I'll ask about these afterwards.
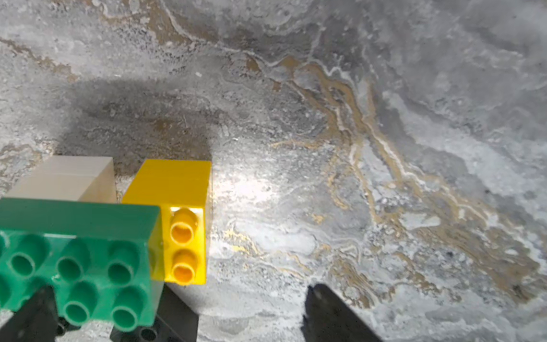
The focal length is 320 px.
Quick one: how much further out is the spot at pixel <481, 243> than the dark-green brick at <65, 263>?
About 8.5 cm.
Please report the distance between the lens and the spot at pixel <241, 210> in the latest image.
About 16.1 cm.
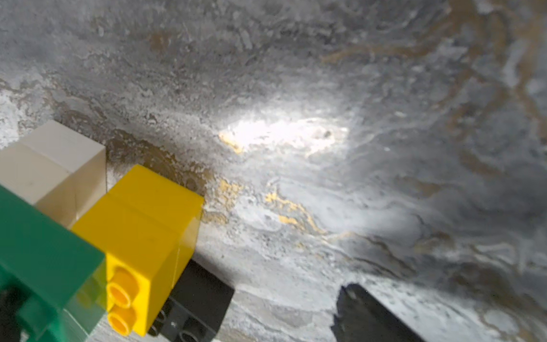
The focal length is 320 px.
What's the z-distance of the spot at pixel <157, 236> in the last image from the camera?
About 10.5 cm.
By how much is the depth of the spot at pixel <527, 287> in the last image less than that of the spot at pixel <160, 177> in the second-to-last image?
2.3 cm.
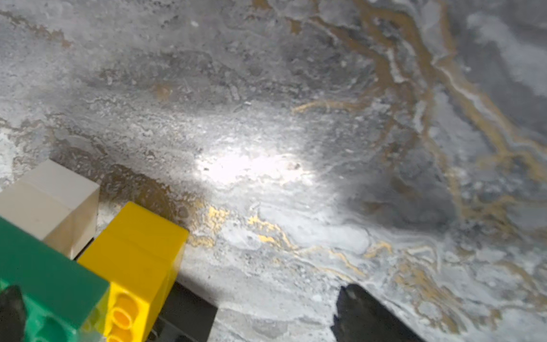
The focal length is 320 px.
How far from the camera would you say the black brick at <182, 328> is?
About 14.5 cm.
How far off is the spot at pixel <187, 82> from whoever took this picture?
About 11.3 cm.
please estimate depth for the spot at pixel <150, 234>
About 13.2 cm.
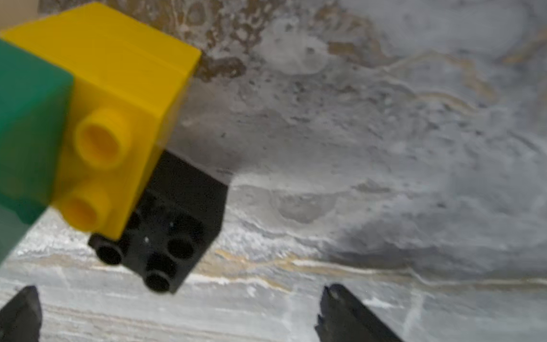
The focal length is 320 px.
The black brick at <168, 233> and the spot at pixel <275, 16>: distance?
About 6.0 cm.
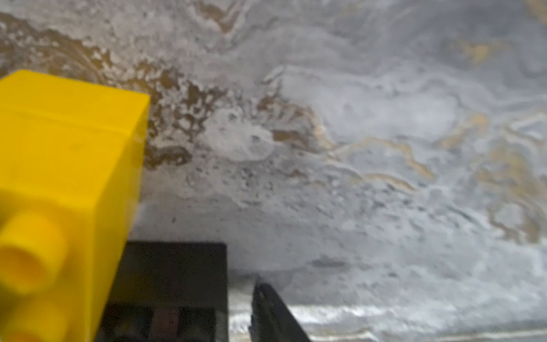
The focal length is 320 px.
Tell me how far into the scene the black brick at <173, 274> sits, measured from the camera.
About 8.5 cm.
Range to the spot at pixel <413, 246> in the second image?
About 10.9 cm.
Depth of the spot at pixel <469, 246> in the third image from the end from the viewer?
About 12.7 cm.
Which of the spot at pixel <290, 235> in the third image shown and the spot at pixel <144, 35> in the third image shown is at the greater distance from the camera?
The spot at pixel <290, 235> in the third image shown.
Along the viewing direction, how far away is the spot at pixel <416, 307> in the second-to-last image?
About 12.9 cm.
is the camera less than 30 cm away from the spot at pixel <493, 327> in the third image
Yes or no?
Yes.
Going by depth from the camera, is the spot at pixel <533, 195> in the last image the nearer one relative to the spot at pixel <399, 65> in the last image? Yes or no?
No.
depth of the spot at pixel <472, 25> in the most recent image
About 7.3 cm.
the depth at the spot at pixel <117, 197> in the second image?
About 10.9 cm.
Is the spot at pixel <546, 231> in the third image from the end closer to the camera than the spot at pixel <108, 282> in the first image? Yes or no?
No.
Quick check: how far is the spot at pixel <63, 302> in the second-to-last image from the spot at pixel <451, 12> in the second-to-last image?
About 17.3 cm.
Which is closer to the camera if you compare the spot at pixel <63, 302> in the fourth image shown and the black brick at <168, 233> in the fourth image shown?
The black brick at <168, 233> in the fourth image shown.
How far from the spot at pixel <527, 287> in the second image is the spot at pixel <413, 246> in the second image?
About 2.5 cm.
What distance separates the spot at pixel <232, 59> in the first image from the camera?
About 13.2 cm.
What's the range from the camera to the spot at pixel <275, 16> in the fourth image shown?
About 7.8 cm.
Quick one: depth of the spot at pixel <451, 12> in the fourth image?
About 8.0 cm.
